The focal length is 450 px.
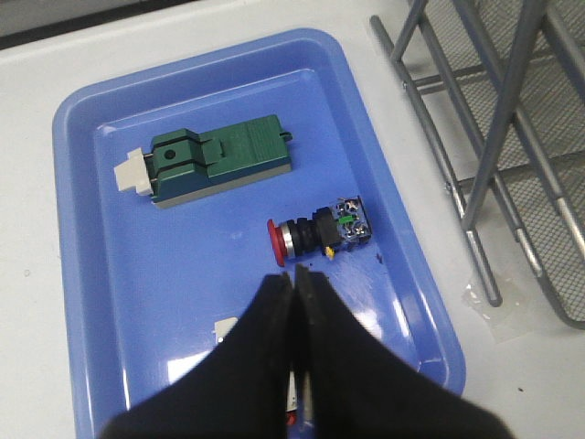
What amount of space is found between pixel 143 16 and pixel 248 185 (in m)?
0.23

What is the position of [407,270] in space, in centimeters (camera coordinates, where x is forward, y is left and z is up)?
(32.7, -8.3, -5.2)

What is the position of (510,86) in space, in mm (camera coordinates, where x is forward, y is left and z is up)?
(239, -115, 60)

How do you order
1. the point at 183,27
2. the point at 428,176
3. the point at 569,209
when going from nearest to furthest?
the point at 569,209
the point at 428,176
the point at 183,27

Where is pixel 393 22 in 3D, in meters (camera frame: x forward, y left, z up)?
(0.444, -0.099, 0.174)

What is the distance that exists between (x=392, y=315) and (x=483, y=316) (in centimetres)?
6.8

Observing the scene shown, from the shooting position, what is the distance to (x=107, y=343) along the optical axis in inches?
13.26

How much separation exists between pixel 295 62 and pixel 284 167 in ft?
0.36

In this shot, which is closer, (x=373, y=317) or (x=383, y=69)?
(x=373, y=317)

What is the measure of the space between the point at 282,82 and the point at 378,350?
371 millimetres

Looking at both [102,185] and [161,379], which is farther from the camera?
[102,185]

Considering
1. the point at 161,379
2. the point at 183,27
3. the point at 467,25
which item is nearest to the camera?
the point at 467,25

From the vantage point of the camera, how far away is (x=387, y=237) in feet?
1.13

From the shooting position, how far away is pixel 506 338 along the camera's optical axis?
0.33 m

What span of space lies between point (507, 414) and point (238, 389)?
315mm

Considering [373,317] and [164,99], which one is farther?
[164,99]

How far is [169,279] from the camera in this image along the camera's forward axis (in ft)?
1.19

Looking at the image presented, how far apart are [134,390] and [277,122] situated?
23.5 centimetres

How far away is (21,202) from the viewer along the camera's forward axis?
15.70 inches

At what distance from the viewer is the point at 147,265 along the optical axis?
367 millimetres

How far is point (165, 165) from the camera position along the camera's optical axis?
1.140 feet

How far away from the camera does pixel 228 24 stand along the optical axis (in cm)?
45.4

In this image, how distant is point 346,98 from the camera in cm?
38.1
